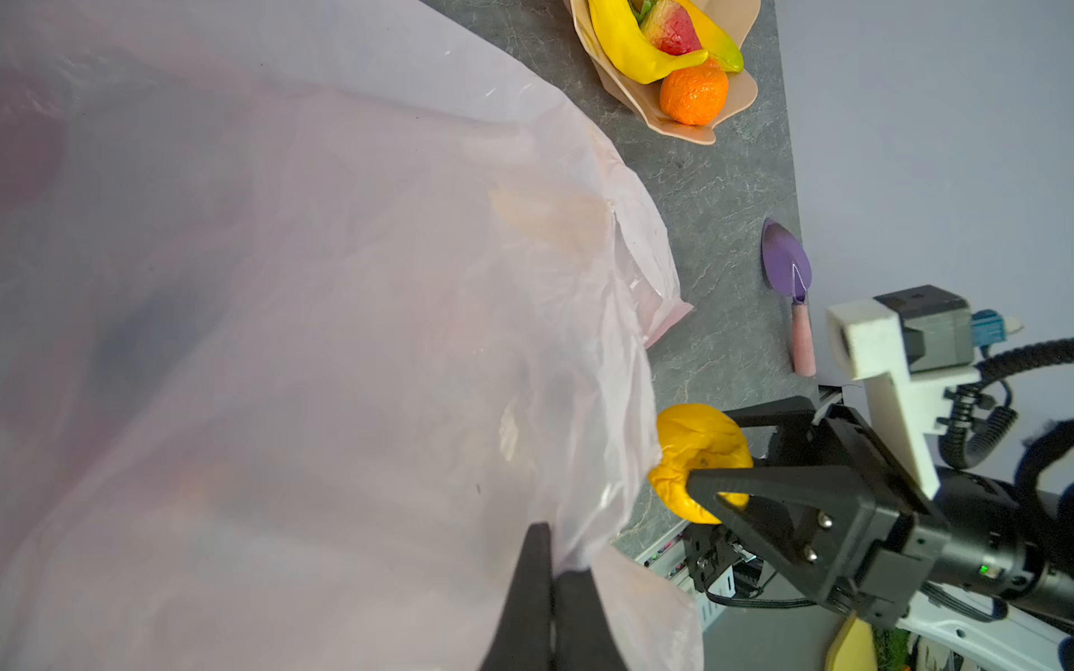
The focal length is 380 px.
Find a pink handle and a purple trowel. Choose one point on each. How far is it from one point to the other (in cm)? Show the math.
Pink handle: at (800, 311), depth ≈ 53.9 cm
Purple trowel: at (788, 271), depth ≈ 52.1 cm
Offset across the image ≈ 5.8 cm
Depth offset = 53.9 − 52.1 = 1.8 cm
Straight-line distance = √(offset across the image² + depth offset²) = √(5.8² + 1.8²) = 6.1 cm
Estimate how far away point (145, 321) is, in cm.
18.2
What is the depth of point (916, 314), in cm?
16.2
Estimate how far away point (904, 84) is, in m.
0.477
